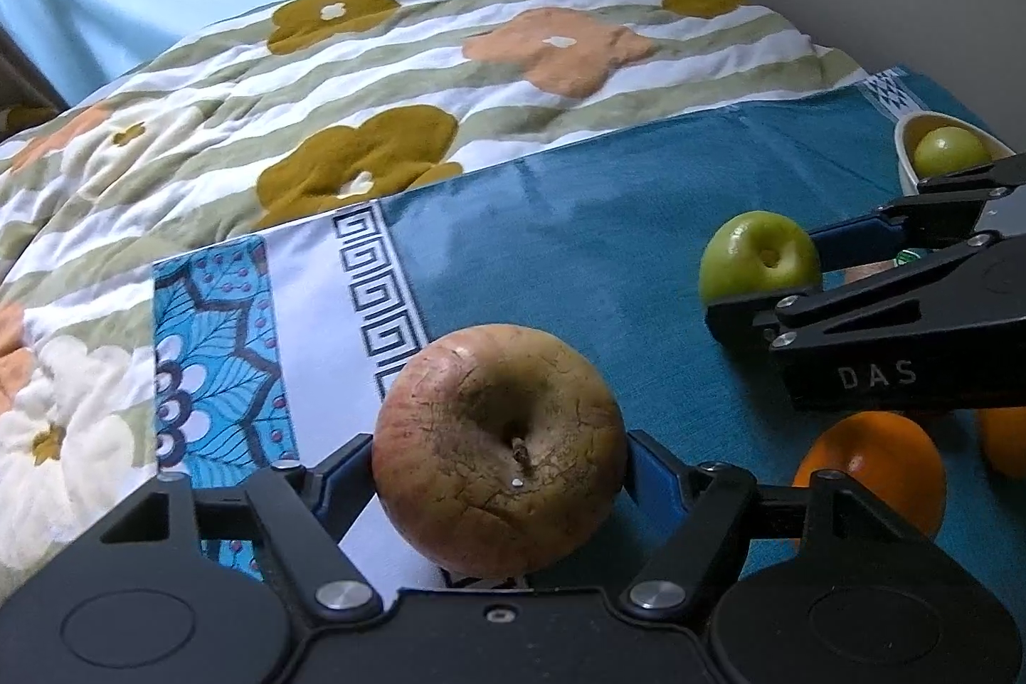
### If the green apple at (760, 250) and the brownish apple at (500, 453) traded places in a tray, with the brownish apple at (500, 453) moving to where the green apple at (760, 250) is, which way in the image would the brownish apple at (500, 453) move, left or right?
Right

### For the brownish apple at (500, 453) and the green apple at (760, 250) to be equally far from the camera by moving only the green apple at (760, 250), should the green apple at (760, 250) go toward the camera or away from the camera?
Toward the camera

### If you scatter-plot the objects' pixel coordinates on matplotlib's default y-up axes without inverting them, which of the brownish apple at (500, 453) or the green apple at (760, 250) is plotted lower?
The green apple

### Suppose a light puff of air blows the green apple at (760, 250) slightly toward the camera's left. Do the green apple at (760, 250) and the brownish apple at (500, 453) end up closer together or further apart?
Closer together

